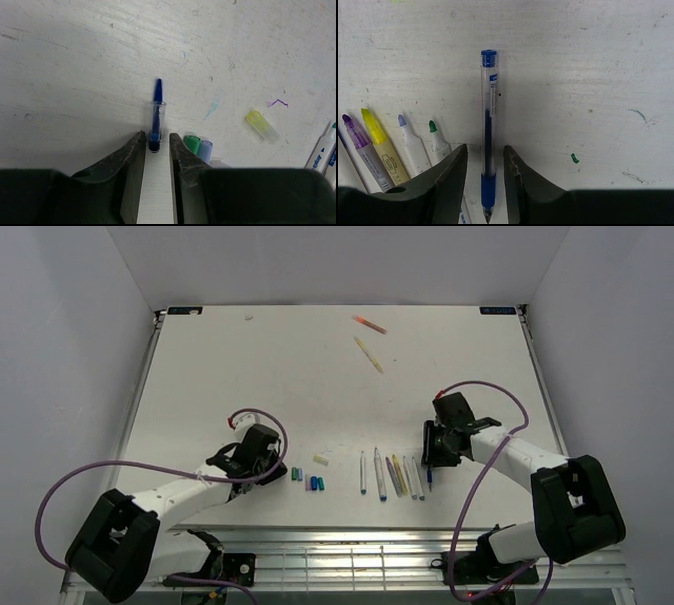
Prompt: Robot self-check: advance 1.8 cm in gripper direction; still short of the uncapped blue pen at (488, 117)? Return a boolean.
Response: false

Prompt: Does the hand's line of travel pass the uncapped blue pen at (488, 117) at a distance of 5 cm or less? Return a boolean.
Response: true

